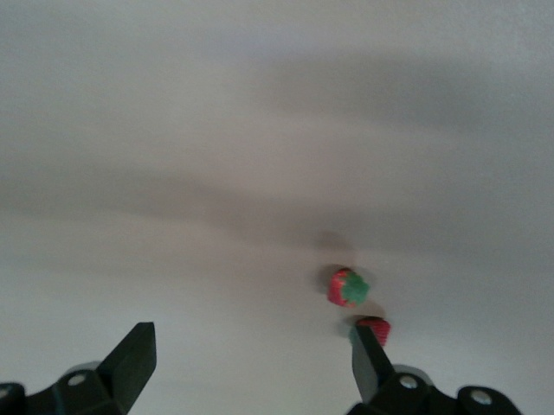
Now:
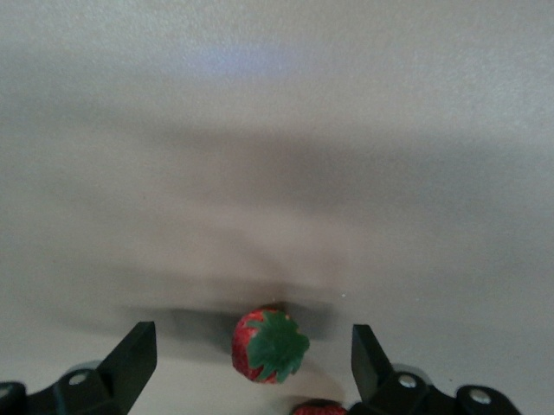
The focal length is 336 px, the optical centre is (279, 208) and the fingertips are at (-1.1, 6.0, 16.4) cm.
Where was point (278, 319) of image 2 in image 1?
[354, 276]
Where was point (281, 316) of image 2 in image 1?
[354, 274]
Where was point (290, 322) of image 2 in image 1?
[359, 277]
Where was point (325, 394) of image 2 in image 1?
[375, 314]
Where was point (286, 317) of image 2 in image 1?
[358, 275]
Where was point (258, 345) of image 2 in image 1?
[346, 289]
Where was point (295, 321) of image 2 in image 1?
[361, 276]
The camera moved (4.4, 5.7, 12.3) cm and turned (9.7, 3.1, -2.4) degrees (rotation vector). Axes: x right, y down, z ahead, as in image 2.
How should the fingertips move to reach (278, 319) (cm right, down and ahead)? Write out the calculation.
In image 1: (354, 276)
Lens distortion: small
Without the rotation = (354, 276) rotated by (-9.7, -3.1, 2.4) degrees = (334, 340)
Parallax in x = 334 - 278 = 56 px
Pixels from centre = 334 - 279 = 55 px
Depth = (focal length × move right - pixels from centre × move ahead) / parallax = (336 × 4.4 - 55 × 12.3) / 56 = (1478.4 - 676.5) / 56 = 801.9 / 56 = 14.3 cm
Right of the camera = (x - centre x) × depth / focal length = (278 - 279) × 14.3 / 336 = 0.0 cm
Down from the camera = (y - centre y) × depth / focal length = (319 - 208) × 14.3 / 336 = 4.7 cm
From the fingertips = (right, down, depth) - fingertips = (0.0, 4.7, 14.3) - (-1.1, 6.0, 16.4) = (1.1, -1.3, -2.1) cm
If I closed now, would that point be between the fingertips? maybe
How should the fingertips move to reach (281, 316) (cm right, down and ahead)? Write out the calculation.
In image 1: (354, 274)
Lens distortion: small
Without the rotation = (354, 274) rotated by (-9.7, -3.1, 2.4) degrees = (334, 338)
Parallax in x = 334 - 281 = 53 px
Pixels from centre = 334 - 279 = 55 px
Depth = (focal length × move right - pixels from centre × move ahead) / parallax = (336 × 4.4 - 55 × 12.3) / 53 = (1478.4 - 676.5) / 53 = 801.9 / 53 = 15.1 cm
Right of the camera = (x - centre x) × depth / focal length = (281 - 279) × 15.1 / 336 = 0.1 cm
Down from the camera = (y - centre y) × depth / focal length = (316 - 208) × 15.1 / 336 = 4.9 cm
From the fingertips = (right, down, depth) - fingertips = (0.1, 4.9, 15.1) - (-1.1, 6.0, 16.4) = (1.2, -1.1, -1.3) cm
If I closed now, would that point be between the fingertips? maybe
